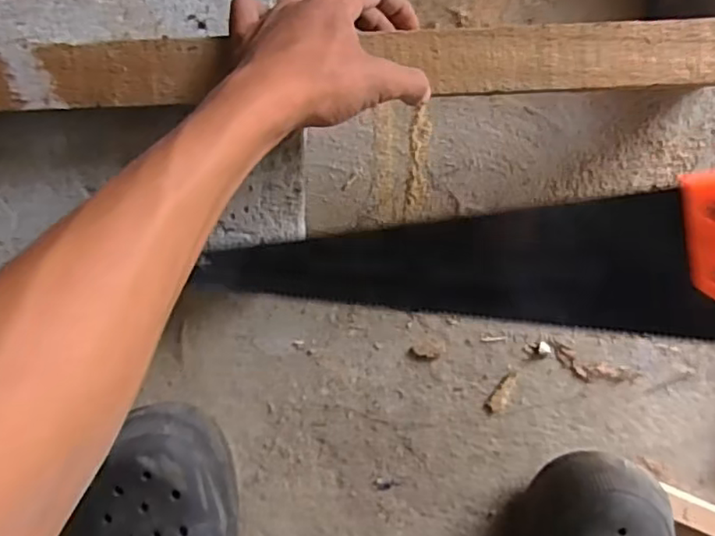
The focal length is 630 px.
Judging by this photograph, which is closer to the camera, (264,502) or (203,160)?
(203,160)

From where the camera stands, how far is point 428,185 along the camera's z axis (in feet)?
1.659

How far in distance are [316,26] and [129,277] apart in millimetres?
170

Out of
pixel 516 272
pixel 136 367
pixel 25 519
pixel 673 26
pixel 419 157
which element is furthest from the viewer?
pixel 516 272

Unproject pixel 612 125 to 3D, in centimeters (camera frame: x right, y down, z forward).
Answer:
(21.3, -12.1, 49.9)

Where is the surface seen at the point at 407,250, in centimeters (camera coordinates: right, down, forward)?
(6.6, -2.7, 79.6)

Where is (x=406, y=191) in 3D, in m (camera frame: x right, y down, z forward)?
(0.042, -0.066, 0.506)

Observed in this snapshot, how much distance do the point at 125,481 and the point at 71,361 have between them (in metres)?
0.295

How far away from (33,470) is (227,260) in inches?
20.81

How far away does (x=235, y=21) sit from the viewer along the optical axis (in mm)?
367

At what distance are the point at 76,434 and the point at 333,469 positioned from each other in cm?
34.9

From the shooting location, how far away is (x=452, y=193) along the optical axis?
1.660 ft

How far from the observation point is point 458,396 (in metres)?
0.531

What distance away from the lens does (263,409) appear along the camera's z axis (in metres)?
0.528

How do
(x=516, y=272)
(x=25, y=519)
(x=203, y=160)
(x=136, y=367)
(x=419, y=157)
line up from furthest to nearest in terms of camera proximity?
1. (x=516, y=272)
2. (x=419, y=157)
3. (x=203, y=160)
4. (x=136, y=367)
5. (x=25, y=519)

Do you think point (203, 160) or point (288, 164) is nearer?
point (203, 160)

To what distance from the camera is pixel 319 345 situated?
0.523 meters

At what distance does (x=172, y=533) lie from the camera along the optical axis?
0.471 meters

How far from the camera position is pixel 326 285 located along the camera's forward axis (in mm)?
789

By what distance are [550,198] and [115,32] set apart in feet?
1.160

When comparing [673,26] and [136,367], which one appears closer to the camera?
[136,367]

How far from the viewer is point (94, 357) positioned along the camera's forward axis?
21.7 centimetres

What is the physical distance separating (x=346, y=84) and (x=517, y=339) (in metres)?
0.290
